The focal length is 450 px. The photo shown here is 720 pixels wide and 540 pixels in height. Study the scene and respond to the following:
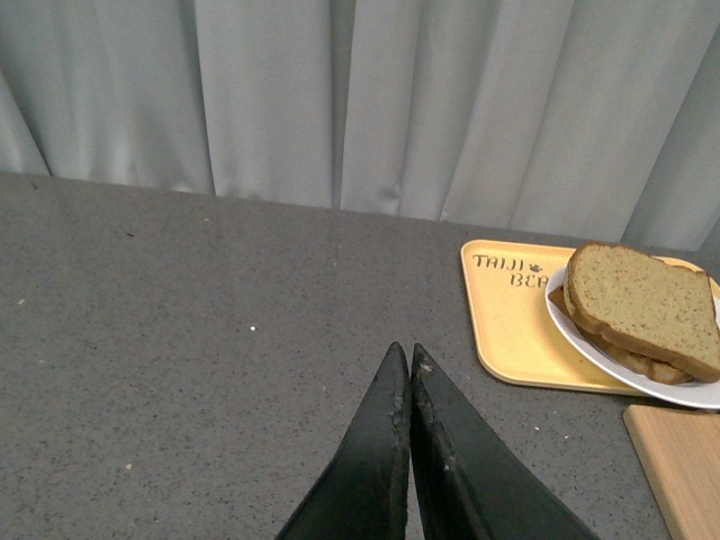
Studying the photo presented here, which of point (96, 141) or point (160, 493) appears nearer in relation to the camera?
point (160, 493)

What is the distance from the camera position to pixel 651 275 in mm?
440

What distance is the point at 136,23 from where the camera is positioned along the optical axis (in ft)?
1.690

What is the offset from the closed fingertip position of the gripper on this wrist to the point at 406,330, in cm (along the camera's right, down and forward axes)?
(3.8, 3.7, 36.1)

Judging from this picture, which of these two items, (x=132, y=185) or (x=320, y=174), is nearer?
(x=320, y=174)

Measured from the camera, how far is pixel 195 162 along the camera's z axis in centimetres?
63.9

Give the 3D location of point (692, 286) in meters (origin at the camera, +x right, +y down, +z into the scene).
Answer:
(0.329, 0.010, 0.440)

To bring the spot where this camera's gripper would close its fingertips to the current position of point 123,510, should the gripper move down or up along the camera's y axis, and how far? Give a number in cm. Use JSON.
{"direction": "down", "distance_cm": 14.0}

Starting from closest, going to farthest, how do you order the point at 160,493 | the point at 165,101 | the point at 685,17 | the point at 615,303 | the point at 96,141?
the point at 160,493
the point at 615,303
the point at 685,17
the point at 165,101
the point at 96,141

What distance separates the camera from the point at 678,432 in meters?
0.370

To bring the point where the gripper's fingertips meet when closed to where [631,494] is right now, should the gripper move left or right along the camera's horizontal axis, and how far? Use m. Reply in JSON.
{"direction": "right", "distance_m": 0.197}

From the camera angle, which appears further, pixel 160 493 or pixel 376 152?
pixel 376 152

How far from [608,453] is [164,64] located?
0.629m

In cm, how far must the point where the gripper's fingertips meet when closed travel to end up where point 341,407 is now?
29.5

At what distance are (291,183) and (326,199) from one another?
0.053m

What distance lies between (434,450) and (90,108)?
0.710 meters

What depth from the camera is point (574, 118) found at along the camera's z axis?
1.754 ft

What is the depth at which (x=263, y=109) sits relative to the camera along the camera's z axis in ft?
1.865

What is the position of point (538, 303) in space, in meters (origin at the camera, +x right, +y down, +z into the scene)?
(0.204, 0.030, 0.511)

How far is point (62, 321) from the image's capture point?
1.443ft

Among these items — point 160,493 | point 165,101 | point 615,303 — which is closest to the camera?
point 160,493

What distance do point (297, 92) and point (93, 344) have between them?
36.1 cm

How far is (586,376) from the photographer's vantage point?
426 millimetres

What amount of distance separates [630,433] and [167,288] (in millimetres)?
470

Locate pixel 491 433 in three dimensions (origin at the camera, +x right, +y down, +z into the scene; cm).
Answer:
(2.1, 2.5, 7.1)

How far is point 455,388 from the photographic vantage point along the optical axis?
8.2 cm

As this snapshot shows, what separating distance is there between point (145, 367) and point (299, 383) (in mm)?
139
